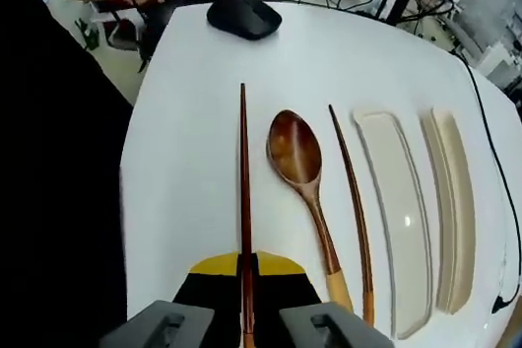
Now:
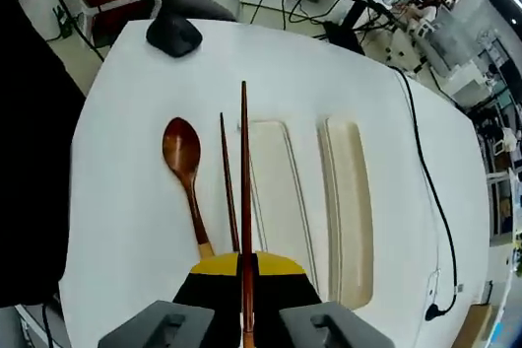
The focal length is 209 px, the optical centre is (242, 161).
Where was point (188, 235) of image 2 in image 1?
[314, 262]
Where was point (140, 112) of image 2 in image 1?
[224, 107]
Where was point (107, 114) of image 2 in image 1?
[176, 112]
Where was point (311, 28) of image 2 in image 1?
hidden
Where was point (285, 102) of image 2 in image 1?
[386, 90]
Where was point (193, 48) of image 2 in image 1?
[273, 29]
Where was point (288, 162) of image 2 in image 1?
[405, 158]
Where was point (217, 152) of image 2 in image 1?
[336, 152]
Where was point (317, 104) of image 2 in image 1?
[412, 93]
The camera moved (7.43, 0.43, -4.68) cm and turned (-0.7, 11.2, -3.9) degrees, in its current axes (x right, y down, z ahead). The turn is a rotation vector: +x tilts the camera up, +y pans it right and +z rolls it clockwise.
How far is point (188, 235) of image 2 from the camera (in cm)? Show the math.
In image 1: (314, 262)
Lens distortion: too large to triangulate
Depth by eye: about 19.4 cm
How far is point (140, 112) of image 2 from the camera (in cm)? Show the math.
In image 1: (224, 107)
Lens distortion: too large to triangulate
Depth by eye: about 22.6 cm
